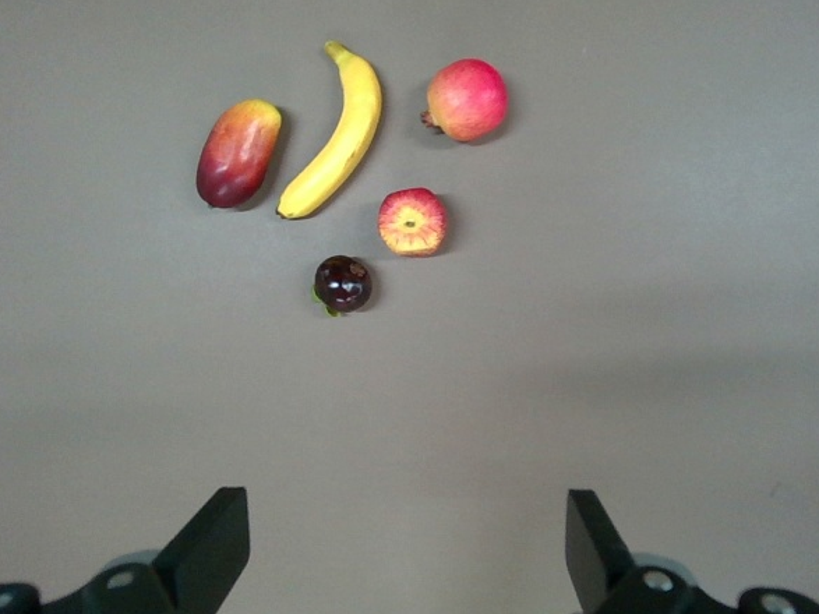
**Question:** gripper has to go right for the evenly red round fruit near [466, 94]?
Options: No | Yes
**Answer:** Yes

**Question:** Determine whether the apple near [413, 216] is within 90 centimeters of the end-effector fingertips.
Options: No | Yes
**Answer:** Yes

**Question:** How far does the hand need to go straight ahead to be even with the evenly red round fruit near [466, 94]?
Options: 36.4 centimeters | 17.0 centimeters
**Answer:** 36.4 centimeters

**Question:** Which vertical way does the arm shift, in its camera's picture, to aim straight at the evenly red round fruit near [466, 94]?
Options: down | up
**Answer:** up

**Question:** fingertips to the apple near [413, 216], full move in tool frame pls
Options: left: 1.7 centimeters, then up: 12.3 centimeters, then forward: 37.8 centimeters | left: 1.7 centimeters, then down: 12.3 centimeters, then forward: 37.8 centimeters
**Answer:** left: 1.7 centimeters, then up: 12.3 centimeters, then forward: 37.8 centimeters

